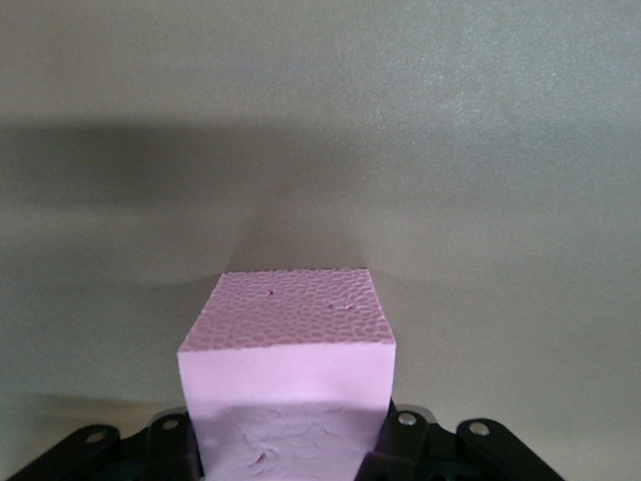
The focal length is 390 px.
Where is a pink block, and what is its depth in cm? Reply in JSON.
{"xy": [285, 356], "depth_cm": 10.1}
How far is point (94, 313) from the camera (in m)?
0.17
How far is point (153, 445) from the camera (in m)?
0.10
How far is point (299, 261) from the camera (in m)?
0.16
